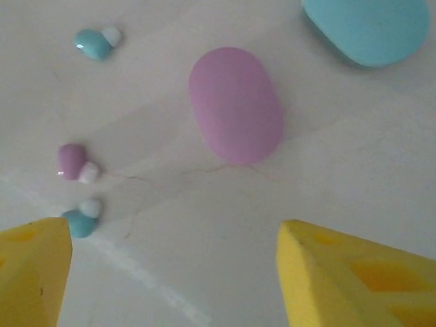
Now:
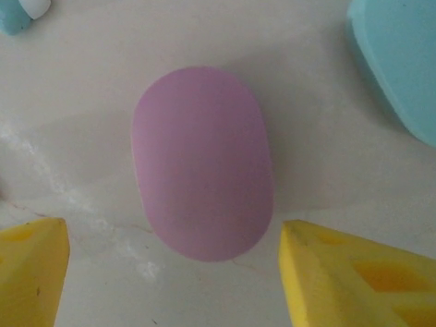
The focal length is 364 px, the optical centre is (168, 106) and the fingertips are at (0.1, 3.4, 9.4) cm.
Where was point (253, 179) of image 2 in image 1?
[266, 106]
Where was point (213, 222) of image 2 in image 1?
[247, 137]
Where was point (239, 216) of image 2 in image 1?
[262, 130]
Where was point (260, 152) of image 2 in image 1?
[267, 89]
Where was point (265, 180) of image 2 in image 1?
[273, 105]
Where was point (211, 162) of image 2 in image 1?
[239, 100]
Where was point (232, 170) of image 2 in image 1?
[252, 103]
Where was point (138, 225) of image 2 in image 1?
[198, 168]
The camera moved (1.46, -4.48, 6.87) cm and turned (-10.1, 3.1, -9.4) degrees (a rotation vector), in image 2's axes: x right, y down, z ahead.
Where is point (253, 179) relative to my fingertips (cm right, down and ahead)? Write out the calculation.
Same point in image 1: (266, 106)
Lens distortion: small
With the camera's turn undone = (266, 106) rotated by (10.1, -3.1, 9.4) degrees = (250, 56)
Parallax in y = 56 - 179 = -123 px
Pixels from centre = 56 - 106 = -50 px
Depth = (focal length * move down - pixels from centre * move ahead) / parallax = (364 * (-4.48) - (-50) * 6.87) / (-123) = (-1630.72 - (-343.5)) / (-123) = -1287.22 / (-123) = 10.5 cm
Right of the camera = (x - centre x) * depth / focal length = (253 - 168) * 10.5 / 364 = 2.5 cm
Down from the camera = (y - centre y) * depth / focal length = (179 - 106) * 10.5 / 364 = 2.1 cm
Offset = (right, down, depth) - fingertips = (2.5, 2.1, 10.5) - (0.1, 3.4, 9.4) = (2.4, -1.3, 1.1) cm
If I closed now, would that point be between the fingertips? no
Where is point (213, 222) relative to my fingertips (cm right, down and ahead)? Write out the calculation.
Same point in image 1: (247, 137)
Lens distortion: small
With the camera's turn undone = (247, 137) rotated by (10.1, -3.1, 9.4) degrees = (226, 84)
Parallax in y = 84 - 222 = -138 px
Pixels from centre = 84 - 106 = -22 px
Depth = (focal length * move down - pixels from centre * move ahead) / parallax = (364 * (-4.48) - (-22) * 6.87) / (-138) = (-1630.72 - (-151.14)) / (-138) = -1479.58 / (-138) = 10.7 cm
Right of the camera = (x - centre x) * depth / focal length = (213 - 168) * 10.7 / 364 = 1.3 cm
Down from the camera = (y - centre y) * depth / focal length = (222 - 106) * 10.7 / 364 = 3.4 cm
Offset = (right, down, depth) - fingertips = (1.3, 3.4, 10.7) - (0.1, 3.4, 9.4) = (1.2, 0.0, 1.3) cm
If I closed now, would that point be between the fingertips? maybe
